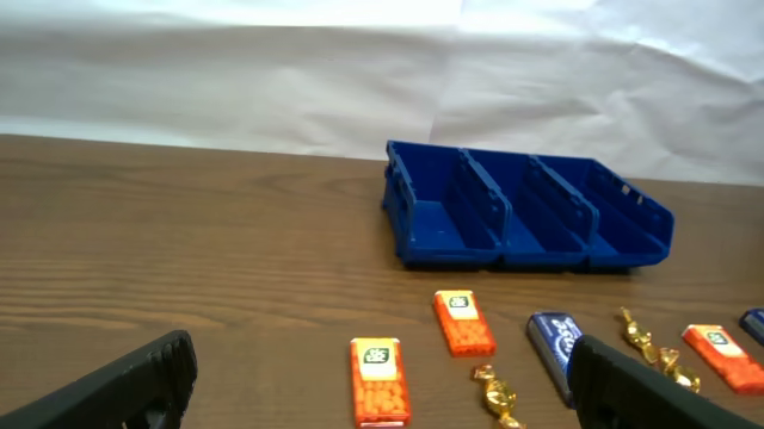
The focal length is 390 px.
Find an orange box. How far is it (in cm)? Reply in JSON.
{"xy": [460, 315], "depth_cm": 33.8}
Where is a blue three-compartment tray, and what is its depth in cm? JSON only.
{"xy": [490, 209], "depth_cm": 40.4}
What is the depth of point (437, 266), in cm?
41.5
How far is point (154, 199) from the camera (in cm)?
45.1
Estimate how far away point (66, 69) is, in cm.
51.0
